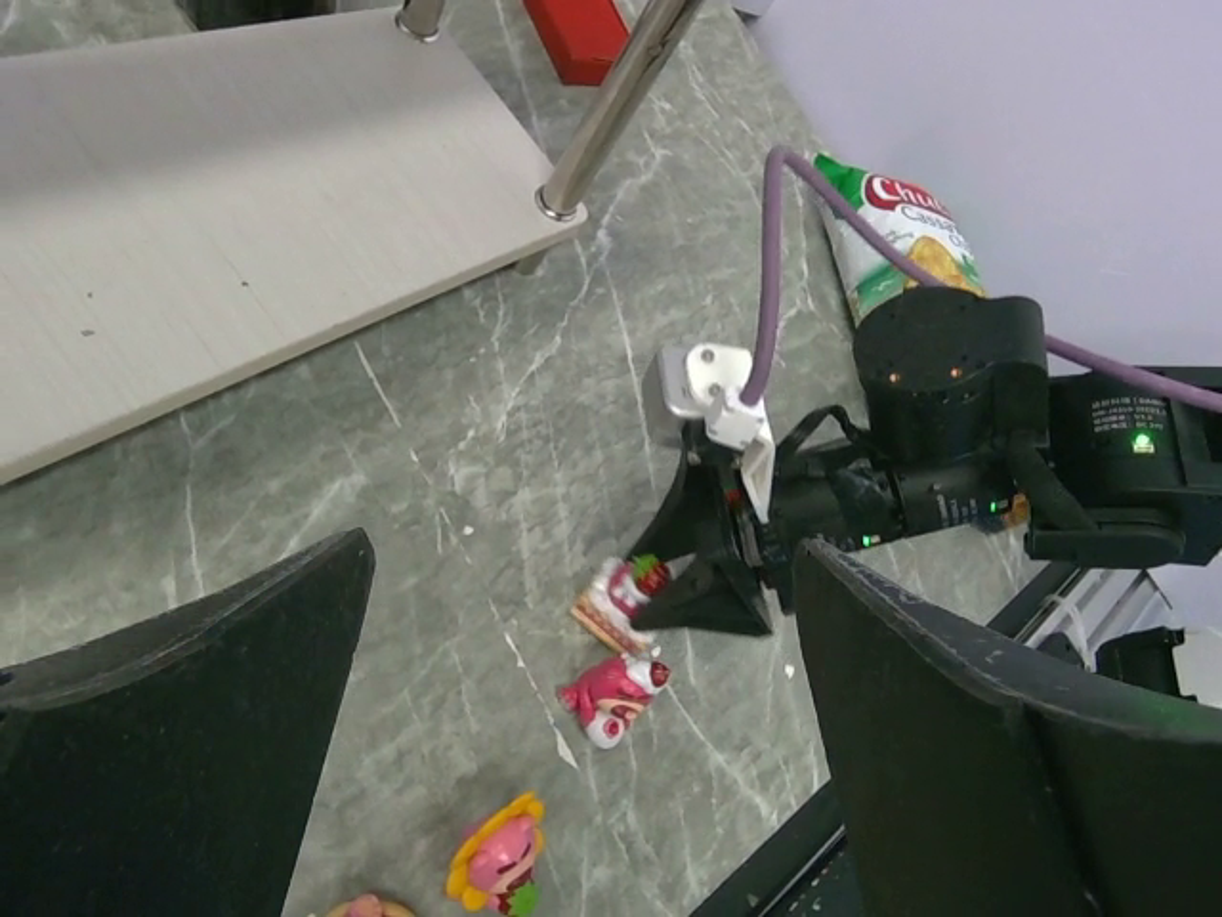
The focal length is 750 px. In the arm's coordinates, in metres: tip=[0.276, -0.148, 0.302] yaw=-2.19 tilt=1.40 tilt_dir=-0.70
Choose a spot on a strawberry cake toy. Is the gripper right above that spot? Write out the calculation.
Strawberry cake toy: at (617, 688)
Where the gripper would land: (344, 742)
Offset right in the picture ≈ 0.130 m
Offset up in the picture ≈ 0.031 m
Picture right, in the arm's axes = (cos(yaw), sin(yaw)) = (cos(-2.19), sin(-2.19)) = (-0.580, -0.814)
Picture up, in the arm's axes = (-sin(yaw), cos(yaw)) = (0.814, -0.580)
Move = offset right × picture right + offset up × picture up = 0.130 × (-0.580, -0.814) + 0.031 × (0.814, -0.580) = (-0.050, -0.124) m
Target = tip + move = (0.276, -0.148) + (-0.050, -0.124) = (0.226, -0.272) m
Length of the move = √((-0.050)² + (-0.124)²) = 0.134 m
Lined up (within 0.02 m)? 0.134 ≥ 0.02, so no
